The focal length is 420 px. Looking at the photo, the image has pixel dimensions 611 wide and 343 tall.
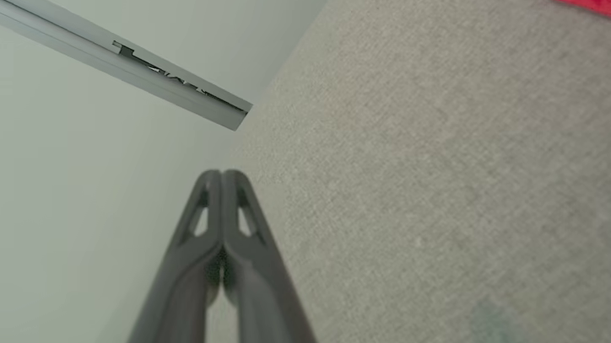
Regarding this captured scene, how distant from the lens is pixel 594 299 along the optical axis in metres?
0.135

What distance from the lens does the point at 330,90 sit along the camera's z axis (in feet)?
0.948

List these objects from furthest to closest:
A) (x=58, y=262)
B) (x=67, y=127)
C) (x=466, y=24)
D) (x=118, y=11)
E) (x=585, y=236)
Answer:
1. (x=58, y=262)
2. (x=67, y=127)
3. (x=118, y=11)
4. (x=466, y=24)
5. (x=585, y=236)

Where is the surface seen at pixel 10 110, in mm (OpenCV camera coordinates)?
(-497, -103, 617)

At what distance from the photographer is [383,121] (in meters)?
0.231

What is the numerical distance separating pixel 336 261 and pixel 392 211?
0.130ft

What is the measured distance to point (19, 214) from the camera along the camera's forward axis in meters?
0.741

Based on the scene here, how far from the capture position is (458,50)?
21.0 centimetres

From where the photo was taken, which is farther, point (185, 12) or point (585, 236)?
point (185, 12)

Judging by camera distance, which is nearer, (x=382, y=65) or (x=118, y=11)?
(x=382, y=65)

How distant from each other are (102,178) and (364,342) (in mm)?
689

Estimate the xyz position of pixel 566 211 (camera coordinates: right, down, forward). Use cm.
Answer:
(8.2, 1.2, 14.9)

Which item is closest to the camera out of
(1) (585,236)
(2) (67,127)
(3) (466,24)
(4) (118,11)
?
(1) (585,236)

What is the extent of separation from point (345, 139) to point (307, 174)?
0.035 m

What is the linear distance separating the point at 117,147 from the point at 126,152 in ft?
0.060

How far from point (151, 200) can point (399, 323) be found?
708 mm

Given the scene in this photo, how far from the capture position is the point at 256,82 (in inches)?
27.73

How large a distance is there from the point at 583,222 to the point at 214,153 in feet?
2.190

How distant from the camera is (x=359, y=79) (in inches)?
10.40

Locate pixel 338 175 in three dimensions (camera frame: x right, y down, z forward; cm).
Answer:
(1.8, 0.2, 24.2)

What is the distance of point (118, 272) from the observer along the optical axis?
897mm

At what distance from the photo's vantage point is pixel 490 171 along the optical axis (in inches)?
6.83

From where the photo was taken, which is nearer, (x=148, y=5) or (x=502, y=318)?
(x=502, y=318)
